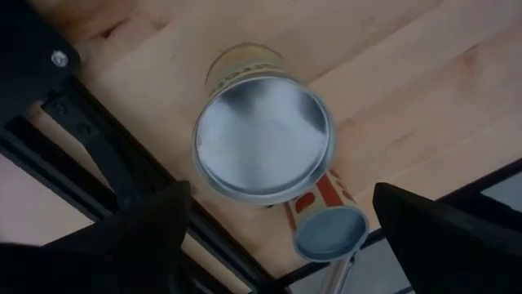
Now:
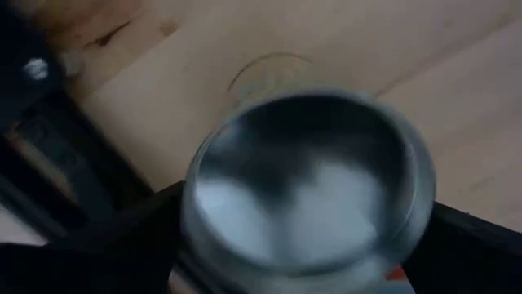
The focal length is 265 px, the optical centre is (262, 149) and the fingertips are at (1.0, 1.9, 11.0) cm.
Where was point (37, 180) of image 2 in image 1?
[57, 147]
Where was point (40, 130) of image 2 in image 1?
[61, 107]
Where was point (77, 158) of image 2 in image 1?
[92, 129]
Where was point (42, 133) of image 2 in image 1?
[63, 110]
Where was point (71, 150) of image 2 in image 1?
[87, 122]
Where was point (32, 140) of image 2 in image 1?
[54, 114]
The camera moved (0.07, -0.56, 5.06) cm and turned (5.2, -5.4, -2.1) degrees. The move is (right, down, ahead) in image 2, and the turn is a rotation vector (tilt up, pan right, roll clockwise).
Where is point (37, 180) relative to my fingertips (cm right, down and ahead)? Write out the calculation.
Same point in image 1: (57, 147)
Lens distortion: small
Without the rotation = (57, 147) rotated by (-5.2, 5.4, 2.1) degrees = (94, 164)
Shift in x = 94 - 37 = 57 px
Pixels from centre = 94 - 262 = -168 px
Depth = (focal length * move right - pixels from centre * move ahead) / shift = (265 * 0.07 - (-168) * 5.06) / 57 = (18.55 - (-850.08)) / 57 = 868.63 / 57 = 15.2 cm
Right of the camera ~ -13.1 cm
Down from the camera ~ 1.8 cm
Offset = (right, down, depth) - fingertips = (-13.1, 1.8, 15.2) - (1.0, 1.9, 11.0) = (-14.1, -0.1, 4.2) cm
Would closing now pinch that exact spot? no
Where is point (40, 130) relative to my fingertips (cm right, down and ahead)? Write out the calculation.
Same point in image 1: (61, 107)
Lens distortion: small
Without the rotation = (61, 107) rotated by (-5.2, 5.4, 2.1) degrees = (101, 127)
Shift in x = 101 - 40 = 61 px
Pixels from centre = 101 - 262 = -161 px
Depth = (focal length * move right - pixels from centre * move ahead) / shift = (265 * 0.07 - (-161) * 5.06) / 61 = (18.55 - (-814.66)) / 61 = 833.21 / 61 = 13.7 cm
Right of the camera ~ -11.7 cm
Down from the camera ~ -1.0 cm
Offset = (right, down, depth) - fingertips = (-11.7, -1.0, 13.7) - (1.0, 1.9, 11.0) = (-12.7, -2.9, 2.7) cm
Would closing now pinch that exact spot? no
